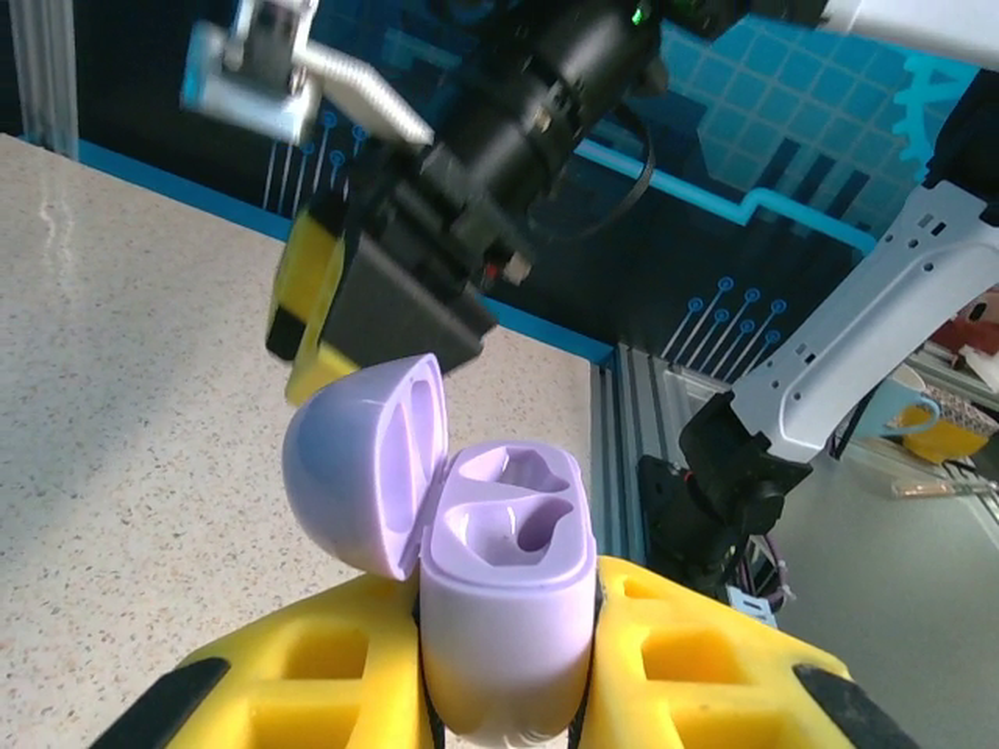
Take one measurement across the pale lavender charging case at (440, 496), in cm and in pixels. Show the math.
Real size ≈ 4.8 cm
Edges: (352, 374), (583, 692)
Apparent size = √((583 - 352)² + (692 - 374)²) = 393 px
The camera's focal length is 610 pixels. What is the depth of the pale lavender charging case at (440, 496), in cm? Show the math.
Distance from the camera = focal length × real size / apparent size = 610 × 4.8 / 393 = 7.5 cm
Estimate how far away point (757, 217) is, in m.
0.679
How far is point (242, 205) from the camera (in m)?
0.738
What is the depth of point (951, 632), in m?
0.586
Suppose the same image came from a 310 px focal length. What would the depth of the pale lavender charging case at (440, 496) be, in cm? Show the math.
Distance from the camera = focal length × real size / apparent size = 310 × 4.8 / 393 = 3.8 cm
